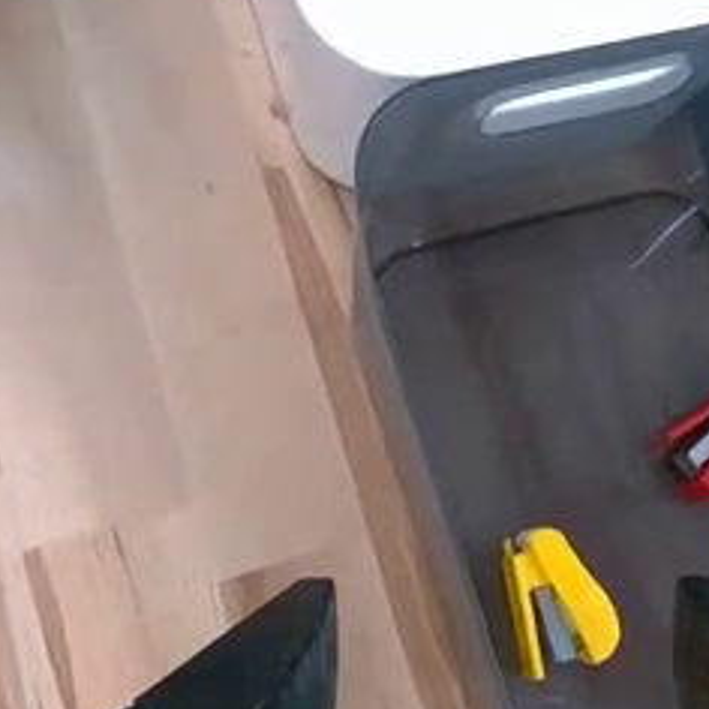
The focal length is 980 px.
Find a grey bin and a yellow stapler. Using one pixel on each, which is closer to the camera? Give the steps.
Grey bin: pixel (671, 235), depth ≈ 30.5 cm
Yellow stapler: pixel (566, 617), depth ≈ 25.9 cm
Comparison: 25.9 < 30.5
Closer to the camera: yellow stapler
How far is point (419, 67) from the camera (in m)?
0.209
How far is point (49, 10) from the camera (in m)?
0.281
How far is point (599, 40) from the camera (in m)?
0.220
